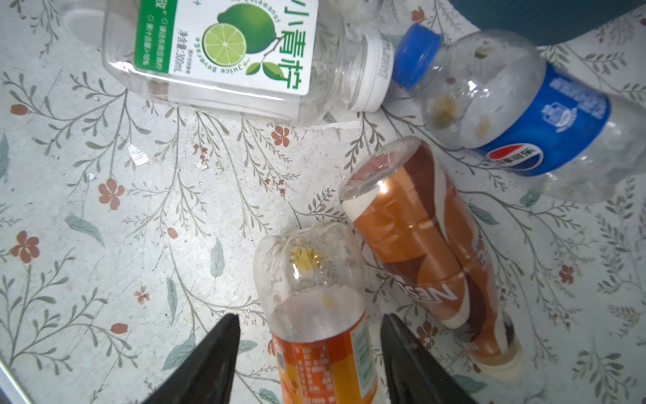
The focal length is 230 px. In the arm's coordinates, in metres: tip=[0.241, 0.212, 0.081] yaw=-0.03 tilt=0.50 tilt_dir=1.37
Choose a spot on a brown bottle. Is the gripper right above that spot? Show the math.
Brown bottle: at (419, 251)
Going straight down, the gripper lands at: (299, 273)
Gap right in the image: about 0.056 m
Gap up in the image: about 0.026 m
Image right, in the arm's axes = (cos(yaw), sin(yaw)) = (cos(-0.03), sin(-0.03)) = (1.000, -0.030)
Image up, in the arm's axes = (-sin(yaw), cos(yaw)) = (0.030, 1.000)
Move = gap right * image right + gap up * image up = 0.056 * (1.000, -0.030) + 0.026 * (0.030, 1.000) = (0.057, 0.024) m
New position = tip + move = (0.241, 0.212) + (0.057, 0.024) = (0.298, 0.236) m
Distance to move = sqrt(0.057^2 + 0.024^2) = 0.062 m
Lined up (within 0.02 m)? 0.062 >= 0.02, so no
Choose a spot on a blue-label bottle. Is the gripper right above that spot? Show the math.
Blue-label bottle: at (525, 115)
Going straight down, the gripper lands at: (299, 273)
Gap right in the image: about 0.118 m
Gap up in the image: about 0.092 m
Image right, in the arm's axes = (cos(yaw), sin(yaw)) = (cos(-0.03), sin(-0.03)) = (1.000, -0.030)
Image up, in the arm's axes = (-sin(yaw), cos(yaw)) = (0.030, 1.000)
Move = gap right * image right + gap up * image up = 0.118 * (1.000, -0.030) + 0.092 * (0.030, 1.000) = (0.121, 0.088) m
New position = tip + move = (0.241, 0.212) + (0.121, 0.088) = (0.362, 0.300) m
Distance to move = sqrt(0.121^2 + 0.088^2) = 0.150 m
Lined up (within 0.02 m)? 0.150 >= 0.02, so no
